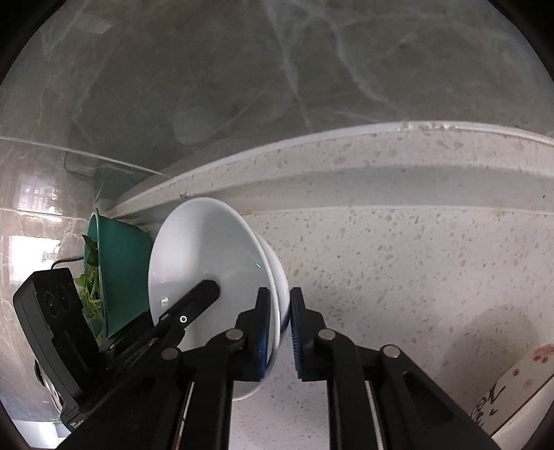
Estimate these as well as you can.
Under 0.2m from the camera, the point at column 369, row 318?
A. No
B. Yes
B
how far away is the point at column 380, row 105 from the camera in this shot
A. 0.053m
B. 0.085m
C. 0.137m
D. 0.220m
A
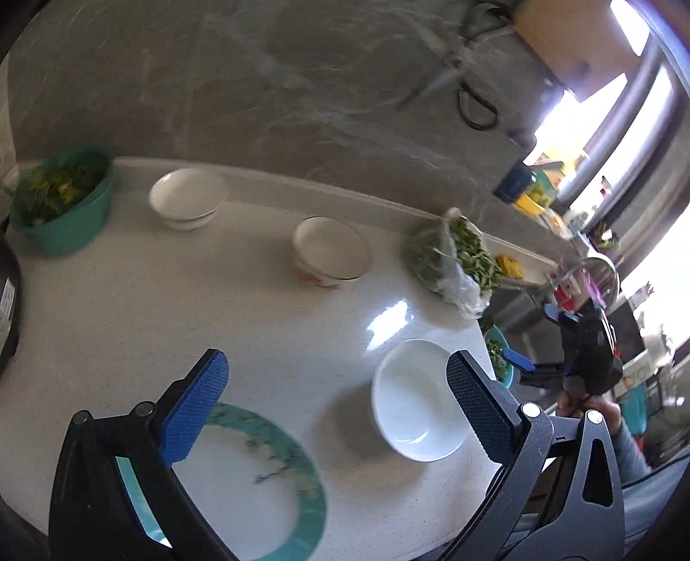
Under 1m from the camera, the point at column 422, row 193?
A. No
B. Yes
B
how far away is the point at column 261, row 95 from the camera in this shot
A. 0.137m
B. 0.280m
B
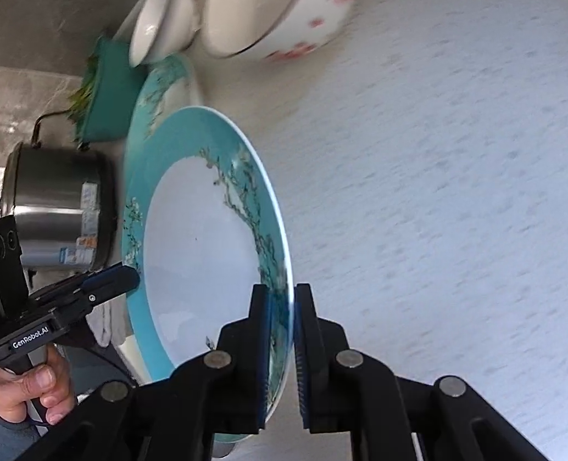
Under 0.3m from the camera, the point at column 313, row 99?
A. No
B. Yes
B
how far away is the point at column 379, row 219 from the camera in this shot
A. 0.111m
B. 0.267m
C. 0.413m
D. 0.172m
D
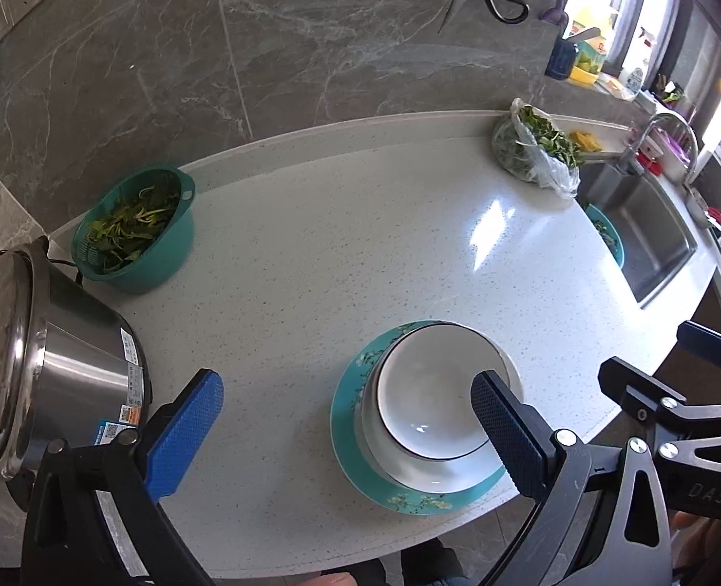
Under 0.42m from the camera, the point at column 369, row 407?
A. No
B. Yes
B
how far away is the point at column 369, row 114 from the camera in this shot
A. 0.934m
B. 0.536m
B
